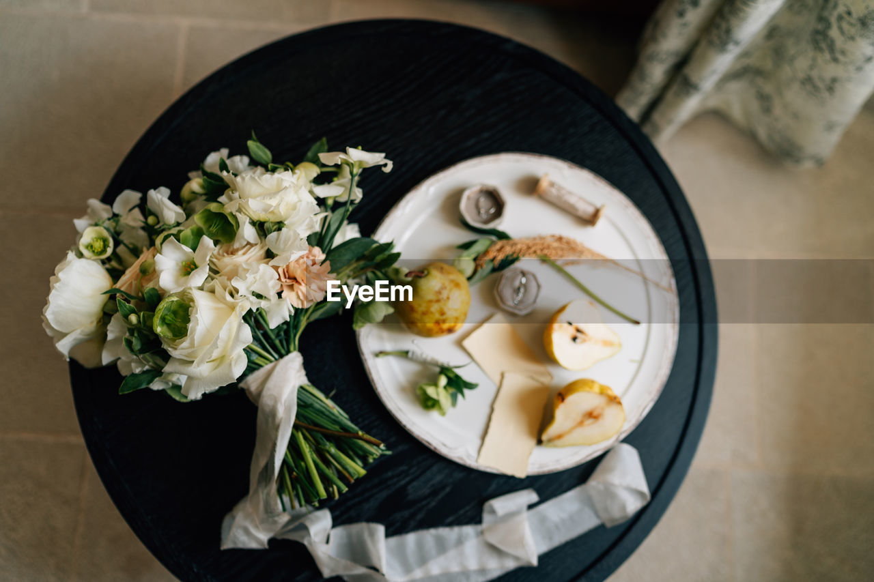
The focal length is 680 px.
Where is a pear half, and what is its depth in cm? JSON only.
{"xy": [584, 415], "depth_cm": 66.7}
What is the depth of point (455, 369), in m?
0.692
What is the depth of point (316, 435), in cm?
60.9
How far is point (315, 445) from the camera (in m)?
0.611
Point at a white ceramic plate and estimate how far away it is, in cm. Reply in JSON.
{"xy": [528, 218], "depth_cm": 72.3}
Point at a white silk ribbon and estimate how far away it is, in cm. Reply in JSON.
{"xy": [434, 544], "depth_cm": 66.6}
